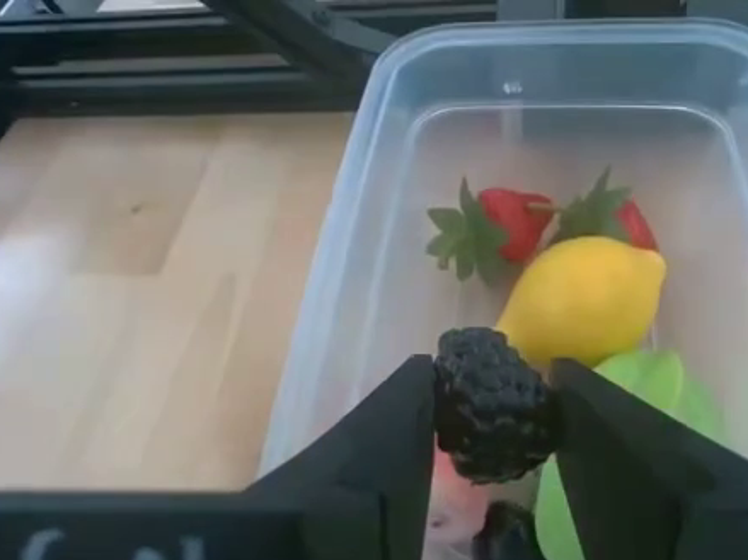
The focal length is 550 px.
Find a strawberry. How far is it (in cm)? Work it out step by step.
Location: (493, 230)
Edges: (436, 223), (536, 244)
Span in pixels = √((536 − 436)² + (244 − 223)²) = 102 px
True span ≈ 4.0 cm
Depth = focal length × true span / span in pixels = 550 × 4.0 / 102 = 21.6 cm
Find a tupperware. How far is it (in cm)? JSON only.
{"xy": [522, 104], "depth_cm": 19.7}
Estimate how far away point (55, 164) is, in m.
0.30
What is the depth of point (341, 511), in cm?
4.5
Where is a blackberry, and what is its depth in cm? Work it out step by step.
Location: (496, 411)
Edges: (497, 332), (497, 482)
Span in pixels = 482 − 332 = 150 px
True span ≈ 2.7 cm
Depth = focal length × true span / span in pixels = 550 × 2.7 / 150 = 9.9 cm
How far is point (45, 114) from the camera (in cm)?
32.3
